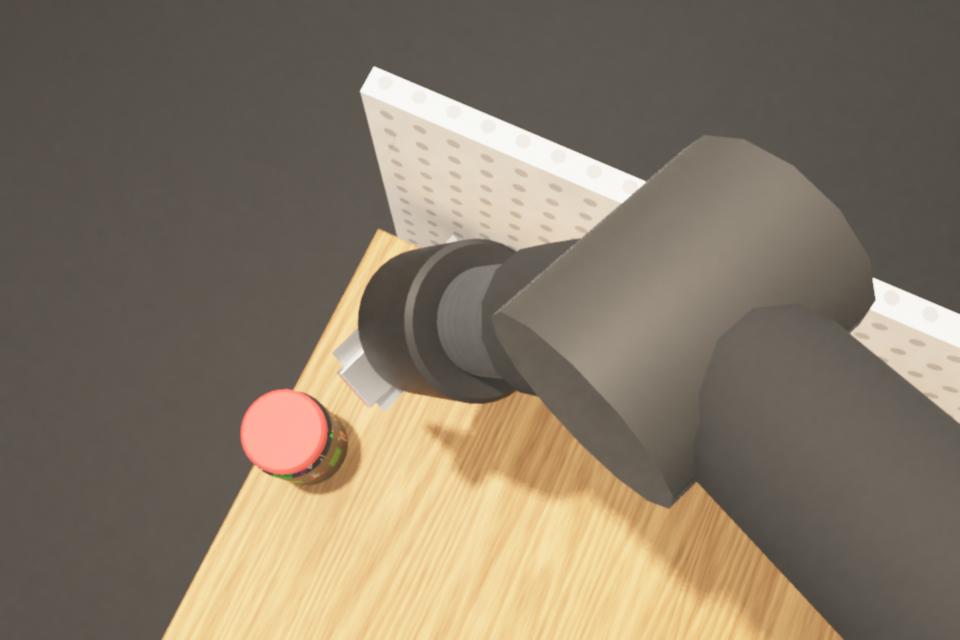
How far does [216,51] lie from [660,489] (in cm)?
144.9

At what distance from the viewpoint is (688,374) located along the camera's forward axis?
0.215 m

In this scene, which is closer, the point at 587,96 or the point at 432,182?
the point at 432,182

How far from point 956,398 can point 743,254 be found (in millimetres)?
459

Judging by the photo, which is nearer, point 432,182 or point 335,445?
point 335,445

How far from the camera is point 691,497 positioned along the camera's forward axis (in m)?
0.651

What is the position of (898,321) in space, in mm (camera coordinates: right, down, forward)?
(258, 1, 521)

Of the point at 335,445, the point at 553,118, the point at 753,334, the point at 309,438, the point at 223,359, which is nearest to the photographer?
the point at 753,334

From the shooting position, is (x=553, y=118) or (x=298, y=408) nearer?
(x=298, y=408)

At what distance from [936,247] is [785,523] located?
138.9 centimetres

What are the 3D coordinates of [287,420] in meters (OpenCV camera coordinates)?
(-0.129, 0.067, 0.565)

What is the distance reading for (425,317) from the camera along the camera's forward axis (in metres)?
0.348

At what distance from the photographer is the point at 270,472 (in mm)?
574

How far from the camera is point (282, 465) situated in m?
0.558

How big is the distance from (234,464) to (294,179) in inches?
18.91

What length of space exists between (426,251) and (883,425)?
215 mm

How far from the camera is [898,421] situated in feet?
0.647

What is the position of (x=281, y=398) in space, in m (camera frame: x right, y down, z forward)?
(-0.134, 0.053, 0.569)

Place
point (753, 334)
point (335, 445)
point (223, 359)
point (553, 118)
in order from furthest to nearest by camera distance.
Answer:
point (553, 118)
point (223, 359)
point (335, 445)
point (753, 334)

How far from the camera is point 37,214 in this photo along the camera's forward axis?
1.405 m

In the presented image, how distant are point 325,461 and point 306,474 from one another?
0.017 metres

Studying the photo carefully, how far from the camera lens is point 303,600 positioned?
63.1 centimetres

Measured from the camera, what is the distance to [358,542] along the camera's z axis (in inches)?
25.25
